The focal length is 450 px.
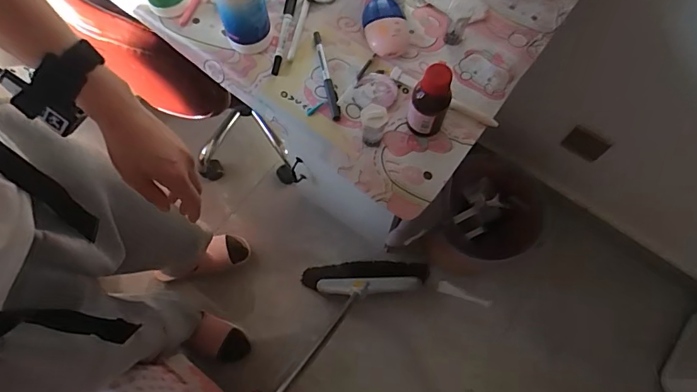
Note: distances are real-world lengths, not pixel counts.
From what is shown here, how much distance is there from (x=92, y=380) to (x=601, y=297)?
3.924 feet

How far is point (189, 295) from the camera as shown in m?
1.216

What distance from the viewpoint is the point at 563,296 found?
1.216 meters

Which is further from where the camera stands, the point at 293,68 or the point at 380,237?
the point at 380,237

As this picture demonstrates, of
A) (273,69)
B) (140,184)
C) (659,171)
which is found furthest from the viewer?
(659,171)

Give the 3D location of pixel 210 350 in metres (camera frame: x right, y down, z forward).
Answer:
(-0.359, 0.400, 1.160)

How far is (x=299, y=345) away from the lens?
117.9cm

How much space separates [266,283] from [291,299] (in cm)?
8.5

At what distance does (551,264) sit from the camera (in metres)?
1.222

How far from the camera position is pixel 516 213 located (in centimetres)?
109.4

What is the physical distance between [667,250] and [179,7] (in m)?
1.268

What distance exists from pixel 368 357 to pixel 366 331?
0.064 m

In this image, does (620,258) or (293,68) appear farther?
(620,258)

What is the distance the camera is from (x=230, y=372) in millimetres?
1144

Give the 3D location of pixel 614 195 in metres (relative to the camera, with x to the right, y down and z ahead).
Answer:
(0.701, -0.002, 1.180)

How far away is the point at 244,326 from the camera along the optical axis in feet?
3.953

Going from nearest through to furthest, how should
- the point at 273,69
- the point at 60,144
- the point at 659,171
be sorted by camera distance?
the point at 60,144, the point at 273,69, the point at 659,171

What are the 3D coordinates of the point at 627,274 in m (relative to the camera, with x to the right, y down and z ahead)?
(0.753, 0.212, 1.207)

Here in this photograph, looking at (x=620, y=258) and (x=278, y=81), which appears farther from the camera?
(x=620, y=258)

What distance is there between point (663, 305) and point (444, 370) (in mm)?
604

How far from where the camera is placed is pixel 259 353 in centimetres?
117.4

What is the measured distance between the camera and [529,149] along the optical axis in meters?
1.207

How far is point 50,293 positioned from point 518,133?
1.090 meters
